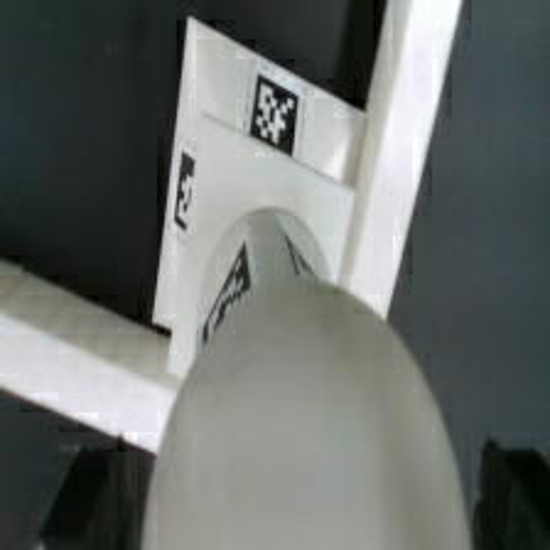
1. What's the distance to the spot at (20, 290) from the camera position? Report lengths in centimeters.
18.3 cm
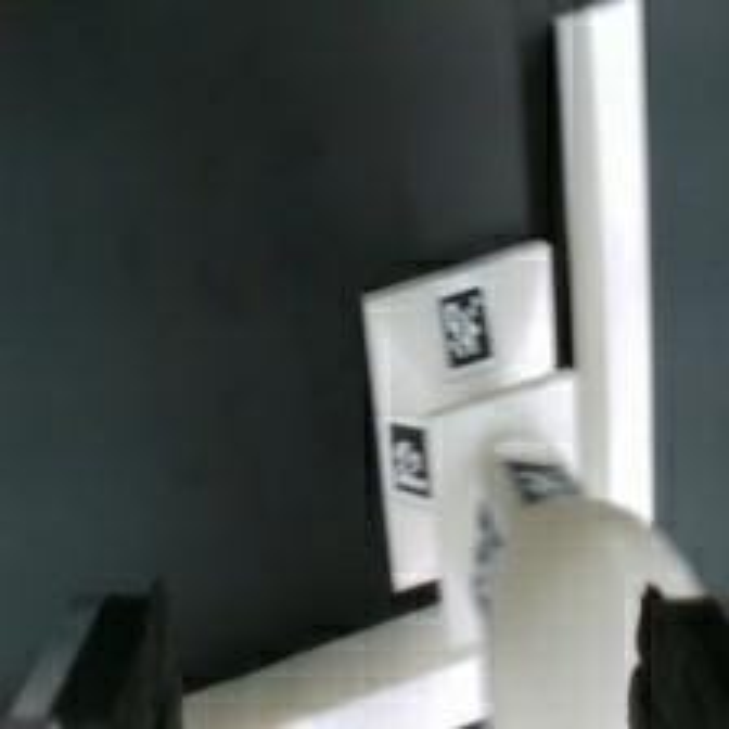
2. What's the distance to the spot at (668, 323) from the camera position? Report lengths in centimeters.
26.5 cm
